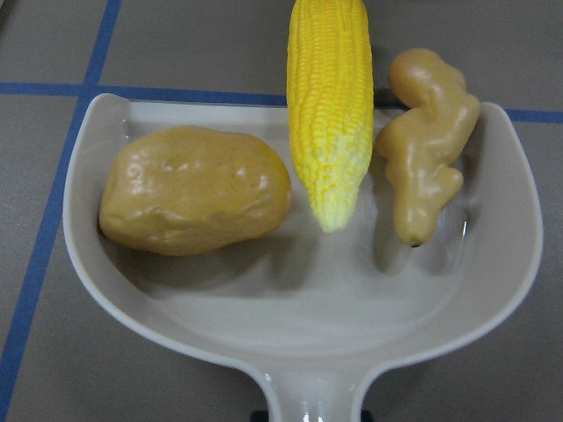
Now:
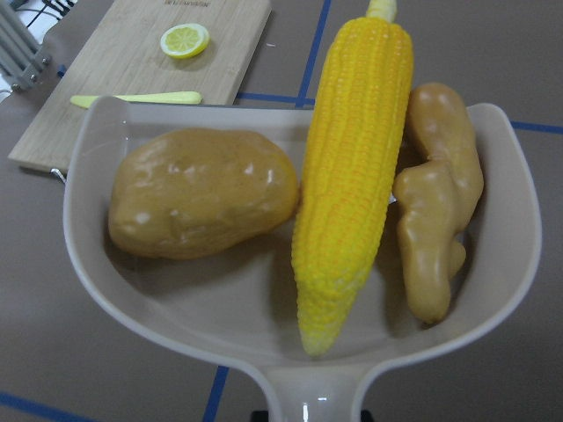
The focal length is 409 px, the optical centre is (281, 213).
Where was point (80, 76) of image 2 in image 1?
out of view
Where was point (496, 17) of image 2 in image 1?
out of view
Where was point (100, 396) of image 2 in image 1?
out of view
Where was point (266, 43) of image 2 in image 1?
out of view
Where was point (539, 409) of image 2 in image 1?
out of view
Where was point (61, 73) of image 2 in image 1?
out of view
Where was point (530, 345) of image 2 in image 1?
out of view
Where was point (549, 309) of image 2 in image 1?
out of view
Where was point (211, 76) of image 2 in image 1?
out of view
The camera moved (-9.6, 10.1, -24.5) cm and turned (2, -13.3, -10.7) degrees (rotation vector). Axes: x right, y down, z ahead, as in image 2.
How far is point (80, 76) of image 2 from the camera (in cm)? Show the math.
In image 1: out of view, so can't triangulate
Depth by eye ≈ 55.1 cm
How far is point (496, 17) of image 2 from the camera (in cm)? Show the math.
In image 1: out of view, so can't triangulate
Depth by eye ≈ 55.2 cm
